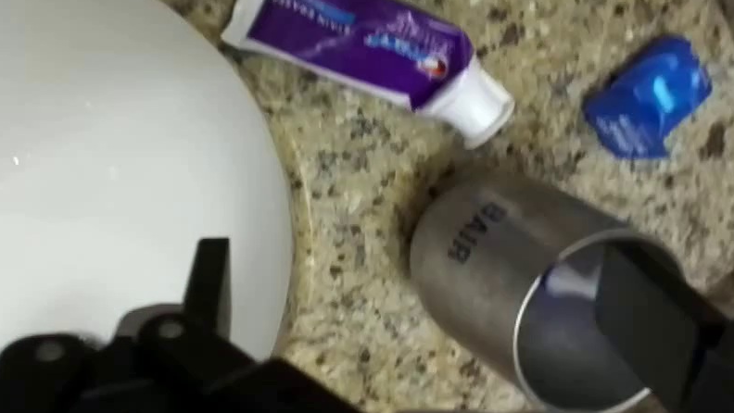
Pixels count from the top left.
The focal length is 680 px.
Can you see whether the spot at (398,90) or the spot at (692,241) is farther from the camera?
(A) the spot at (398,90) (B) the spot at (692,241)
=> B
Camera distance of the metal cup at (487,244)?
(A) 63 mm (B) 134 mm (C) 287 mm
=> C
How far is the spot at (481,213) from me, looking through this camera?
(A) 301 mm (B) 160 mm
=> A
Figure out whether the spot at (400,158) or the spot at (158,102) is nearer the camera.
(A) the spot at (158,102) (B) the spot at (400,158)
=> A
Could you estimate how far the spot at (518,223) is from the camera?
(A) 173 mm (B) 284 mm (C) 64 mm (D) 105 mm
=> B
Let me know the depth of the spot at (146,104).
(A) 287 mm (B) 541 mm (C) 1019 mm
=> A
